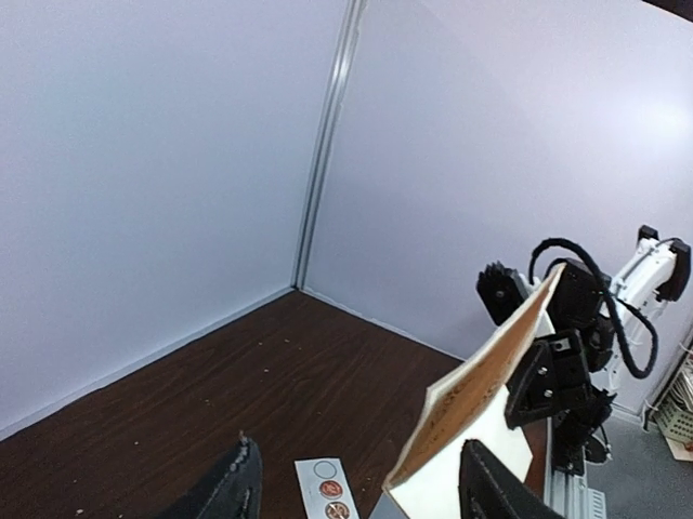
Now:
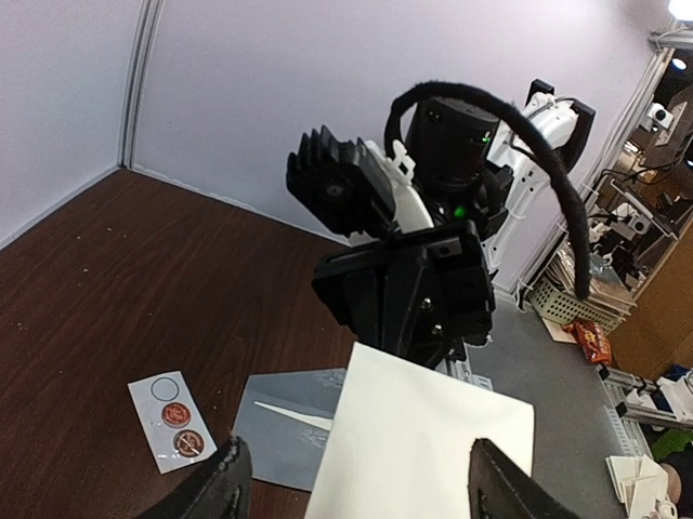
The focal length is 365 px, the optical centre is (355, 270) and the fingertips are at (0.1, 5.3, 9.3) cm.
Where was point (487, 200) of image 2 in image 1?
[599, 341]
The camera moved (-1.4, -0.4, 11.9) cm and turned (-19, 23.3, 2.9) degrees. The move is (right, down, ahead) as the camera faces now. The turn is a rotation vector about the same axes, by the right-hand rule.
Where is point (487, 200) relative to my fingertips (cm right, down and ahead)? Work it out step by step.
Same point in image 1: (599, 341)
Lens distortion: too large to triangulate
Depth by eye ≈ 28.3 cm
Right of the camera ≈ 10.8 cm
Down from the camera ≈ -5.8 cm
Offset = (right, down, depth) - fingertips = (10.8, -5.8, 28.3) - (0.1, 5.3, 9.3) = (10.7, -11.1, 19.0) cm
If I closed now, would that point be between the fingertips? no
